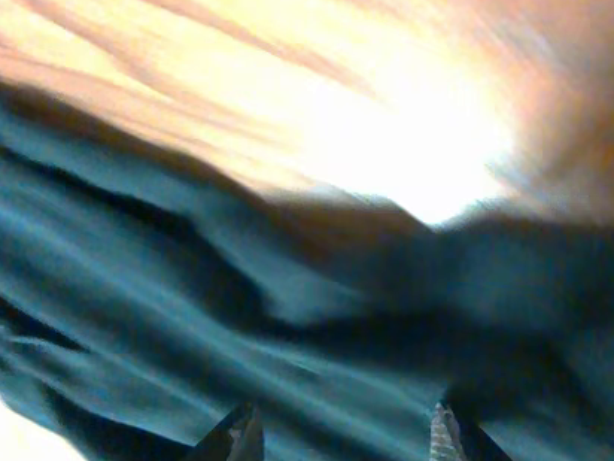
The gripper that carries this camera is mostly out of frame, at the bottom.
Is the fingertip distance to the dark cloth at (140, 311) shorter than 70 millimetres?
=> No
